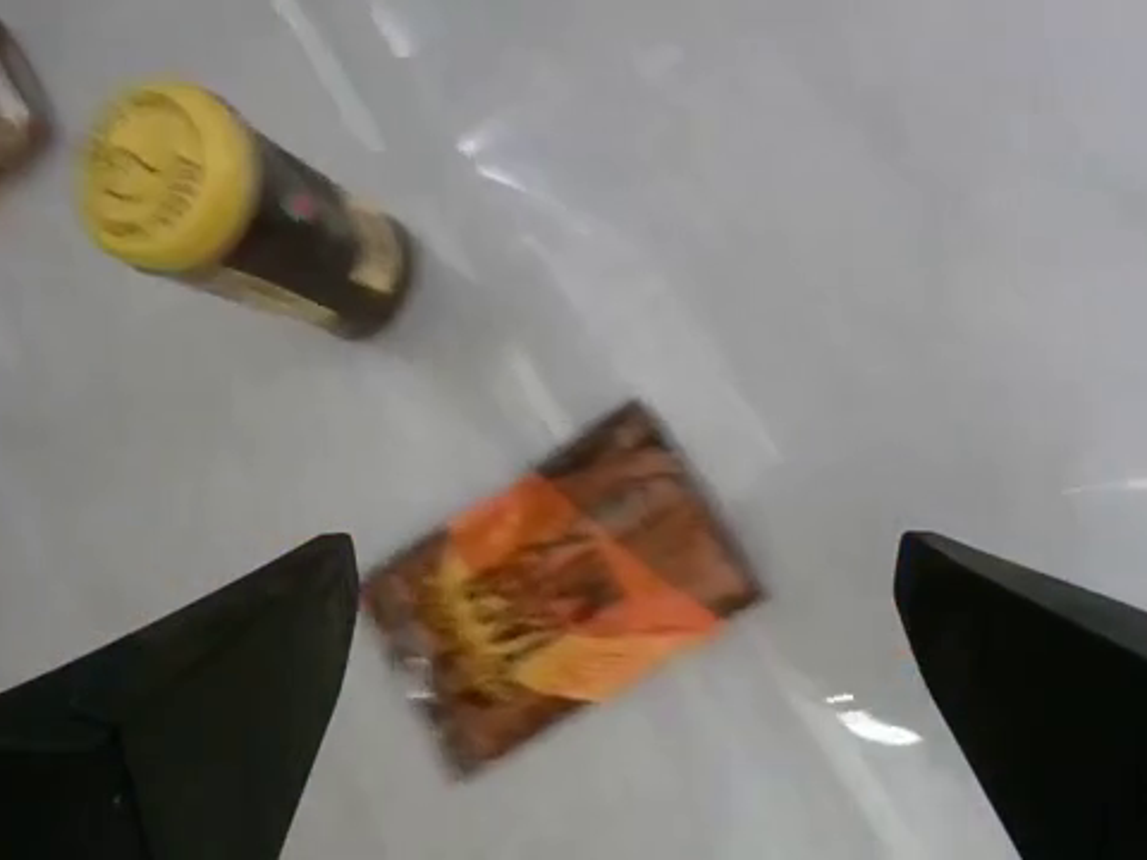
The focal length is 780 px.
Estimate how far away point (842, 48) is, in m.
0.26
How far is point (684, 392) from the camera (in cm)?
26.3
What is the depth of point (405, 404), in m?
0.29
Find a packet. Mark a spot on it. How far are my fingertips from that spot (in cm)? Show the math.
Where the fingertips would meet: pixel (639, 564), depth ≈ 10.9 cm
Packet: pixel (560, 586), depth ≈ 25.7 cm
Forward = object depth − fingertip depth = 25.7 − 10.9 = 14.8 cm
Right of the fingertips ≈ -1.2 cm
Down from the fingertips ≈ 3.2 cm
Distance = √(forward² + right² + down²) = √(14.8² + (-1.2)² + 3.2²) = 15.2 cm
